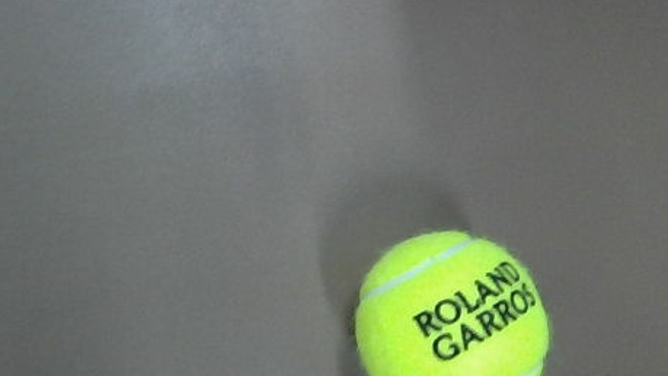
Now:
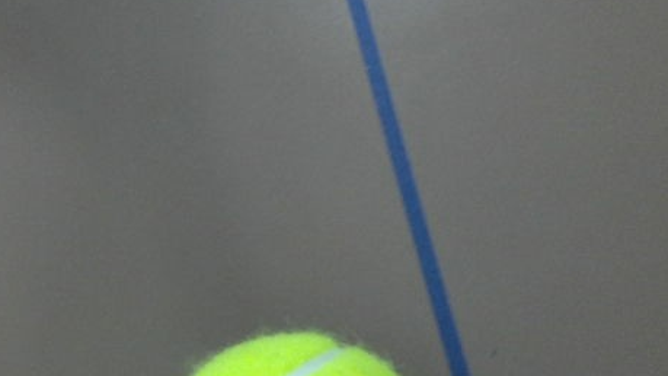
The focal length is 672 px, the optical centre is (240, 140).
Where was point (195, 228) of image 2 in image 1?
out of view
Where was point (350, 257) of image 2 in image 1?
out of view
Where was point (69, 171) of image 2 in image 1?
out of view
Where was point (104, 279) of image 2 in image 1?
out of view
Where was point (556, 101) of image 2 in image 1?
out of view
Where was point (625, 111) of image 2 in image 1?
out of view
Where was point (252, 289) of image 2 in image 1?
out of view
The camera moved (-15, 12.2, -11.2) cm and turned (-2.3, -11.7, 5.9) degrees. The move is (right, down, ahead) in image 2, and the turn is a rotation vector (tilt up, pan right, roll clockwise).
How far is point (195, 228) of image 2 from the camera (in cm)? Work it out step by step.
Same point in image 1: out of view, so can't triangulate
Depth ~ 40.1 cm
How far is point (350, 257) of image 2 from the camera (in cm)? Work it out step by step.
Same point in image 1: out of view, so can't triangulate
Depth ~ 38.9 cm
